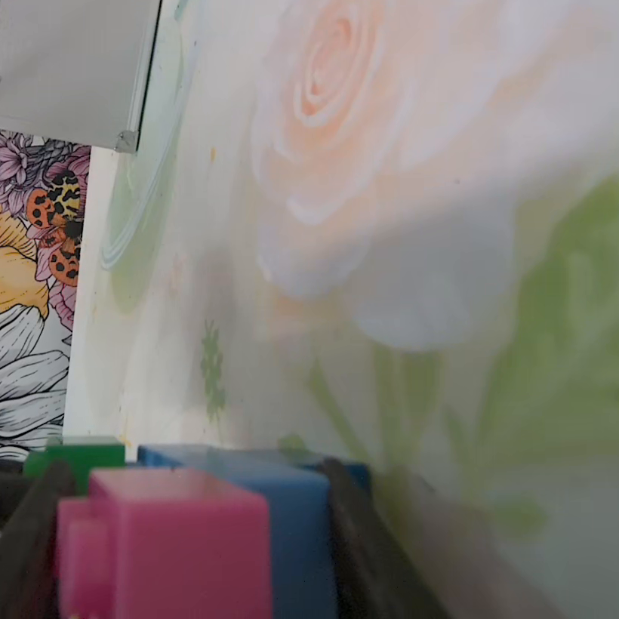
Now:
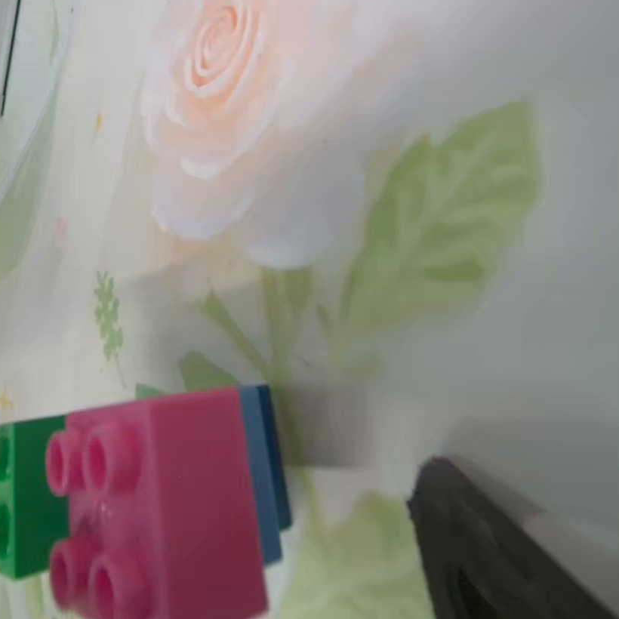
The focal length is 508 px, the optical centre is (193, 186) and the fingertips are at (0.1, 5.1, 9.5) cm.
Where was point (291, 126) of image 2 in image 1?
[413, 160]
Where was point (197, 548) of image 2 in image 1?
out of view
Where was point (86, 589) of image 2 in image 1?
out of view
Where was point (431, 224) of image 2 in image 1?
out of view
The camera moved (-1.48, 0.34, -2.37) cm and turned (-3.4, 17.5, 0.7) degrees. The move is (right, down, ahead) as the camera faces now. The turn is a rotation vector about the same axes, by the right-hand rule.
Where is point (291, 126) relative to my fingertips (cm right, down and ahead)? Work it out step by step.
In image 1: (413, 160)
Lens distortion: small
Corrected for the turn = (413, 160) rotated by (3.4, -17.5, -0.7) degrees = (246, 131)
Parallax in x = 246 - 291 = -45 px
Pixels from centre = 246 - 193 = 53 px
Depth = (focal length · move right - pixels from centre · move ahead) / parallax = (508 · (-1.48) - 53 · (-2.37)) / (-45) = (-751.84 - (-125.61)) / (-45) = -626.23 / (-45) = 13.9 cm
Right of the camera = (x - centre x) · depth / focal length = (291 - 193) · 13.9 / 508 = 2.7 cm
Down from the camera = (y - centre y) · depth / focal length = (126 - 186) · 13.9 / 508 = -1.6 cm
Offset = (right, down, depth) - fingertips = (2.7, -1.6, 13.9) - (0.1, 5.1, 9.5) = (2.6, -6.7, 4.4) cm
Would closing now pinch that exact spot? no
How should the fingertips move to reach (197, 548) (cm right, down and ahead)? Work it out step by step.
In image 1: out of view, so can't triangulate
Depth ≈ 9.1 cm
Right of the camera ≈ 0.1 cm
Down from the camera ≈ 6.0 cm
Offset = (right, down, depth) - fingertips = (0.1, 6.0, 9.1) - (0.1, 5.1, 9.5) = (0.0, 0.9, -0.4) cm
Would closing now pinch that exact spot? yes
